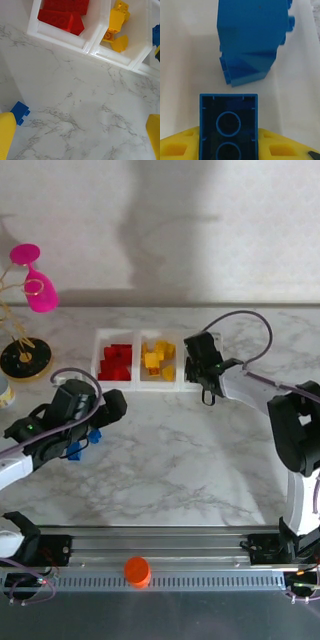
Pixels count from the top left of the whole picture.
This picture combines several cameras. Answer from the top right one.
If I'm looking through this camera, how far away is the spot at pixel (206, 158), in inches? 3.1
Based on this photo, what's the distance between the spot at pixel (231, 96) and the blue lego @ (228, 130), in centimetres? 1.9
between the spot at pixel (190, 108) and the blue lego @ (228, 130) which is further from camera spot at pixel (190, 108)
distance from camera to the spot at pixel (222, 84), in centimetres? 16.8
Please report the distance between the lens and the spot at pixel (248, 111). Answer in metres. 0.085
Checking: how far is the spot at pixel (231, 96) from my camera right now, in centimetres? 8.1
